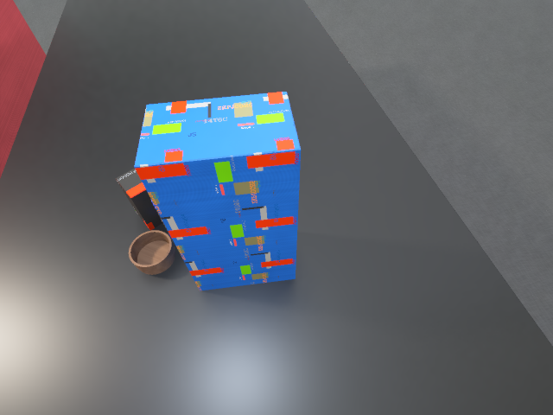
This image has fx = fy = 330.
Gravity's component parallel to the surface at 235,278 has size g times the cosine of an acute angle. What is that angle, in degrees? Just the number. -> 0
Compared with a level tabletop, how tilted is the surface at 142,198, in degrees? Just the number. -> 90
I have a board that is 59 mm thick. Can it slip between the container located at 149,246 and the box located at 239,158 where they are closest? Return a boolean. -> False
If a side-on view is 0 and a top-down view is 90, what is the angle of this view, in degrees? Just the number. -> 53
